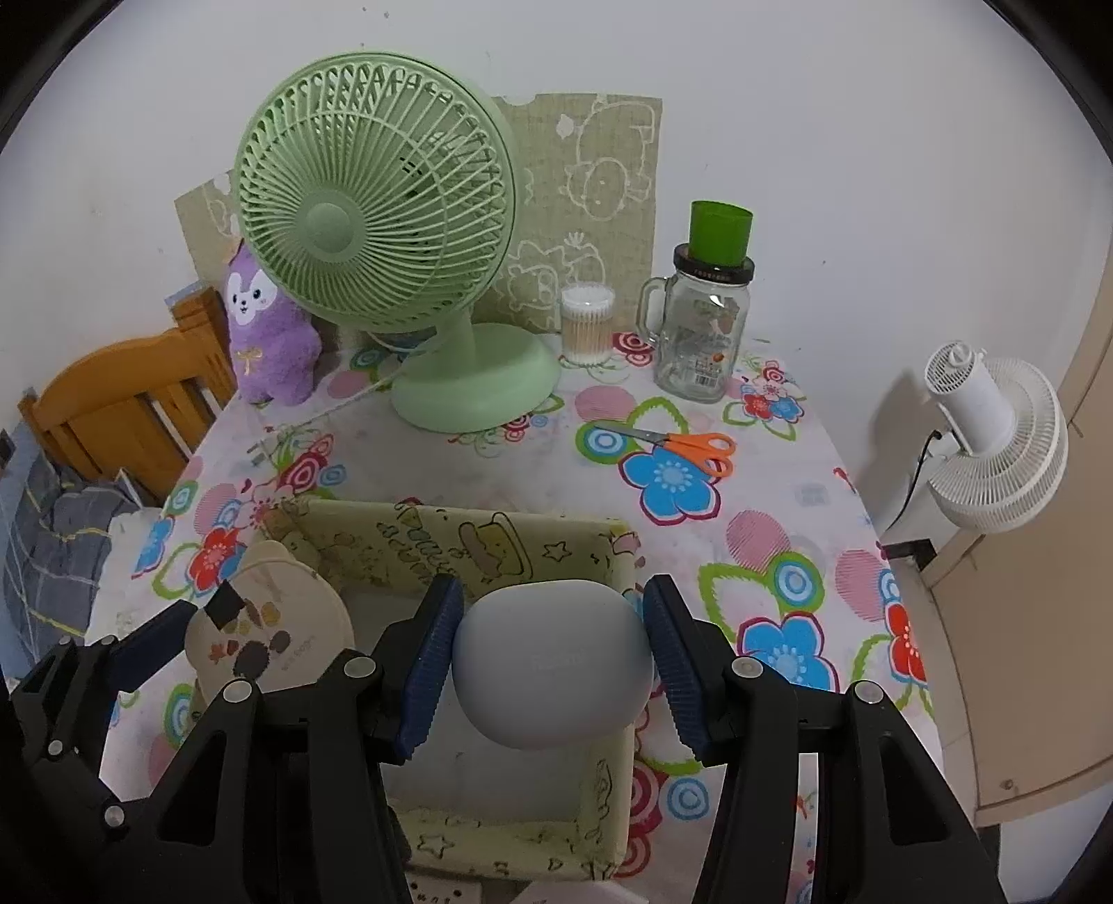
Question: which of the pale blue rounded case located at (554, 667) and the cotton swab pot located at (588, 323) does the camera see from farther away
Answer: The cotton swab pot

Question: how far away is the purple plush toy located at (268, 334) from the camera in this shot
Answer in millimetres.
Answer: Around 370 mm

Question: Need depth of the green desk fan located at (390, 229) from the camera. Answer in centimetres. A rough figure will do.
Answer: Around 20 cm

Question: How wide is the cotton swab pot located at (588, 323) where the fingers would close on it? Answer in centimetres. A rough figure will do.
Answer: Around 5 cm

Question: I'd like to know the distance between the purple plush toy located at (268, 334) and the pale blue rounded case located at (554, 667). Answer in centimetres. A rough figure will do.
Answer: Around 46 cm

